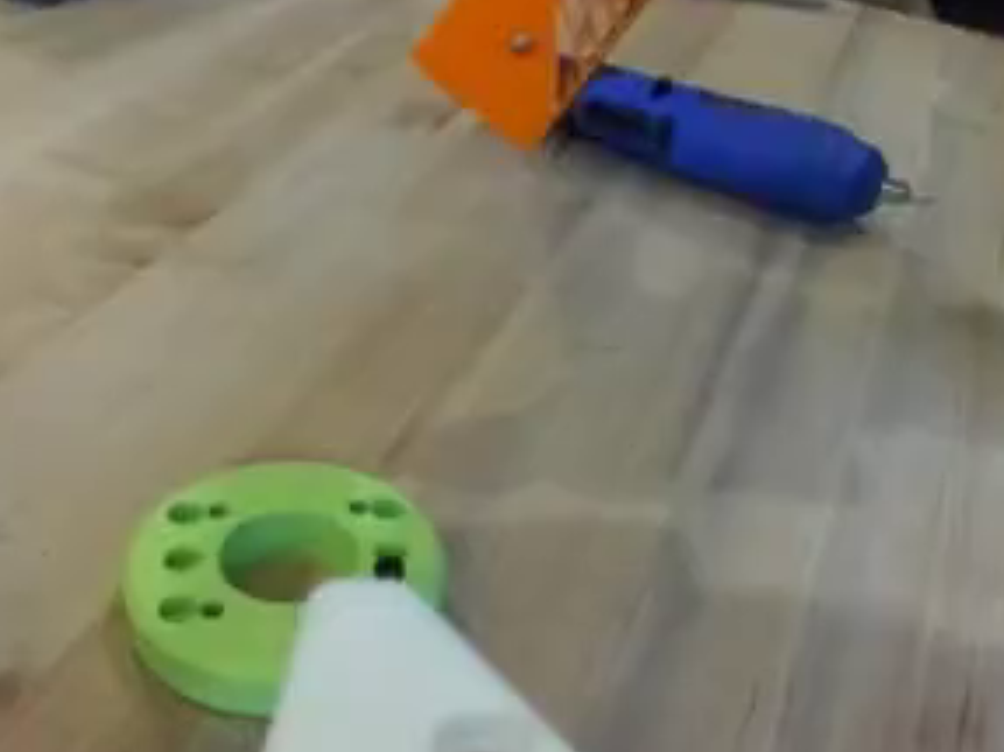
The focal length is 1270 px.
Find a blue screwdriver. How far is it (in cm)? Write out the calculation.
Location: (753, 152)
Edge pixels: (724, 195), (758, 107)
Apparent size = √((758 - 724)² + (195 - 107)²) = 94 px
Actual size ≈ 4.4 cm
Distance = focal length × actual size / apparent size = 1270 × 4.4 / 94 = 59.4 cm
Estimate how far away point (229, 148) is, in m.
0.59
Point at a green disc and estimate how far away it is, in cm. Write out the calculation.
Location: (274, 529)
Edge pixels: (142, 654), (396, 492)
Apparent size = √((396 - 142)² + (654 - 492)²) = 301 px
Actual size ≈ 8.7 cm
Distance = focal length × actual size / apparent size = 1270 × 8.7 / 301 = 36.7 cm
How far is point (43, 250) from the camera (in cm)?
49.8
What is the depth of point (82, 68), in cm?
62.9
